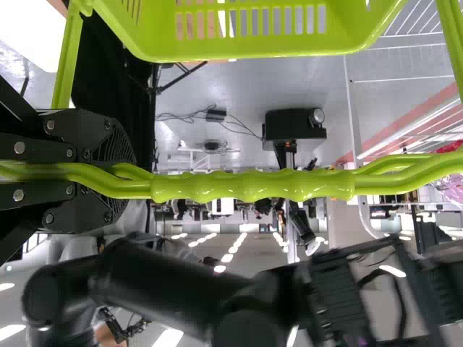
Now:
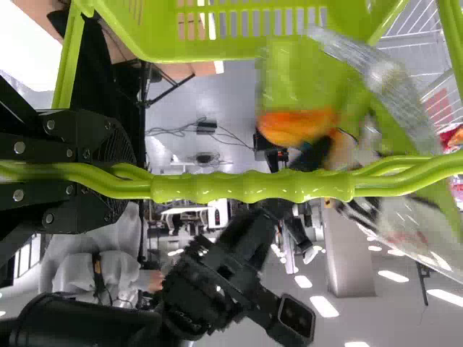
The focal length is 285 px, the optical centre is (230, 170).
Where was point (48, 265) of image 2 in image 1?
[54, 246]
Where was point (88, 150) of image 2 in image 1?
on the gripper
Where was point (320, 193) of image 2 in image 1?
moved
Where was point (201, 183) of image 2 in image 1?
moved
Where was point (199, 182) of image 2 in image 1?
moved
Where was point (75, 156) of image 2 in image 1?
on the gripper
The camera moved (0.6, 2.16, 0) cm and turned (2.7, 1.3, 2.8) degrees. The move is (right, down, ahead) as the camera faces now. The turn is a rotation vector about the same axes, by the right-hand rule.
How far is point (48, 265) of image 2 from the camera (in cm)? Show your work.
In image 1: (54, 246)
Lens distortion: small
With the camera's turn undone = (54, 246) rotated by (-2.7, -1.3, -2.8) degrees = (47, 271)
Parallax in y = 271 - 265 = 6 px, too small to triangulate
Estimated depth ≈ 123.5 cm
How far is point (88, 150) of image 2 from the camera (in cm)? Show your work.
In image 1: it moves with the camera, so can't triangulate
Estimated depth ≈ 15.0 cm
